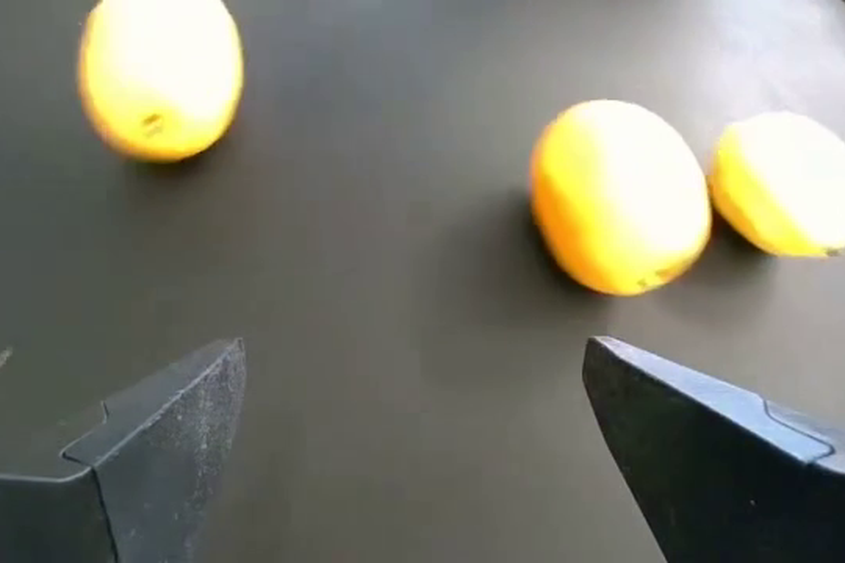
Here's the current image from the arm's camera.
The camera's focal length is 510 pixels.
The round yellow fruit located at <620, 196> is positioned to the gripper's right.
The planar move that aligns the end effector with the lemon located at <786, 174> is 6.1 in right and 0.9 in up.
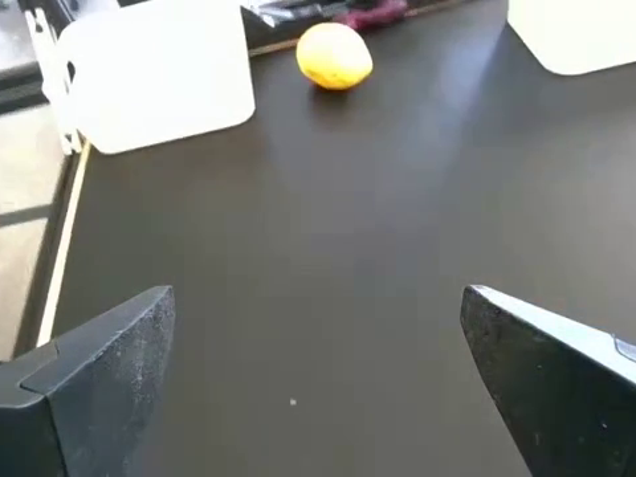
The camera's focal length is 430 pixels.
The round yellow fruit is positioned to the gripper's right.
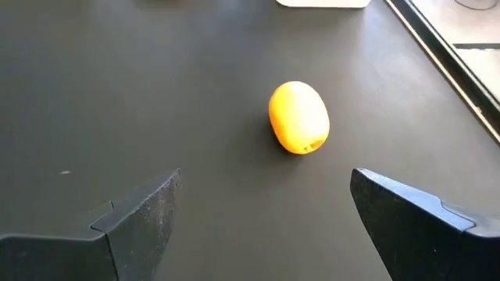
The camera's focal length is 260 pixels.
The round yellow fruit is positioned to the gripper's right.
